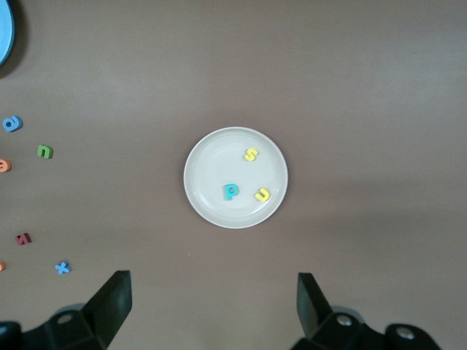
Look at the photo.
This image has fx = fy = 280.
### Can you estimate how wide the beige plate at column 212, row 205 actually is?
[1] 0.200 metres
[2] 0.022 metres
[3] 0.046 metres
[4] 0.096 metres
[1]

